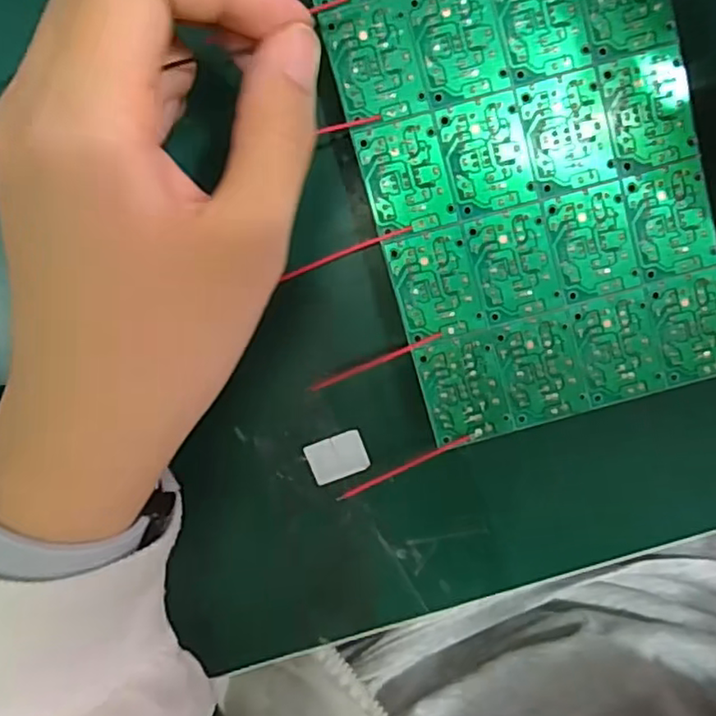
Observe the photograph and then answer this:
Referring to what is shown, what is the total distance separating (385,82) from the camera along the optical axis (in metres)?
0.182

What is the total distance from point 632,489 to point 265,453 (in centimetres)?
13.5

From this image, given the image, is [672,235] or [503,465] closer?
[672,235]

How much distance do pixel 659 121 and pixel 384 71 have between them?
0.281 ft

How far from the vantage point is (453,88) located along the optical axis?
181mm

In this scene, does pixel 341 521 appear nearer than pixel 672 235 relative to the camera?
No

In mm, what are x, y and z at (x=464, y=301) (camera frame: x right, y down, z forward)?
(34, -18, 195)

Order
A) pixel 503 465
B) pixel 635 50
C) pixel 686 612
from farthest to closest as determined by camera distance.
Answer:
pixel 686 612, pixel 503 465, pixel 635 50

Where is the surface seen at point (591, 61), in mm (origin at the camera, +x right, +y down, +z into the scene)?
(70, -90, 176)

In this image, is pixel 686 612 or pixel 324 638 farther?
pixel 686 612

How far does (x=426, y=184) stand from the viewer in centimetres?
18.8

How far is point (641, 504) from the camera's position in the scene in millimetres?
230

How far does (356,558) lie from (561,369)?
0.101 m

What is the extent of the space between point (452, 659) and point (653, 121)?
0.269 metres

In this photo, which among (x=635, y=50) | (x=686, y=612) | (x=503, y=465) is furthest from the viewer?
(x=686, y=612)

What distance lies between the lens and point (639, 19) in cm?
17.1

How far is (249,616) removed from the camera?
0.238 m

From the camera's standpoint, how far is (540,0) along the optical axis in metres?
0.172

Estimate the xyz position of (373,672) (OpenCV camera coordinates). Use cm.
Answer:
(0.9, 15.7, 32.9)

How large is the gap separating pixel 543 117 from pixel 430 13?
4.6 cm

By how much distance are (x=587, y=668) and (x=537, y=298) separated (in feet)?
0.629

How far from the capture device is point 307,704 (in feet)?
1.057

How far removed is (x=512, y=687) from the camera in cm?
29.8
